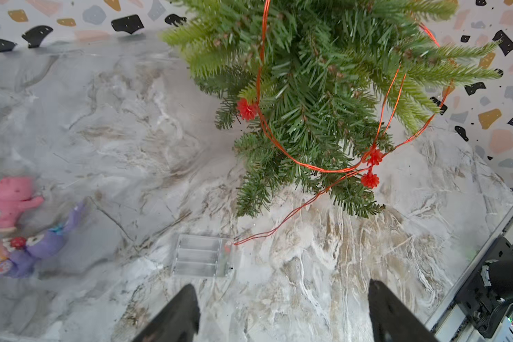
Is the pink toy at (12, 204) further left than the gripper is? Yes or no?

yes

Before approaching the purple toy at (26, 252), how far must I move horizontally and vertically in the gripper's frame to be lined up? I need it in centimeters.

The sideways and vertical offset from the gripper's axis to the purple toy at (26, 252) is 29.5 centimeters left and 11.6 centimeters down.

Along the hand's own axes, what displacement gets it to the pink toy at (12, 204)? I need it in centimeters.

The hand-frame displacement from the fingertips to the pink toy at (12, 204) is 33.8 centimeters left, 8.4 centimeters down and 17.3 centimeters forward.

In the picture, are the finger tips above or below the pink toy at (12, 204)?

The finger tips appear below the pink toy at (12, 204) in the picture.

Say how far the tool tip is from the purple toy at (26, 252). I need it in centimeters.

Measured at the fingertips, my distance to the purple toy at (26, 252) is 34.3 centimeters.

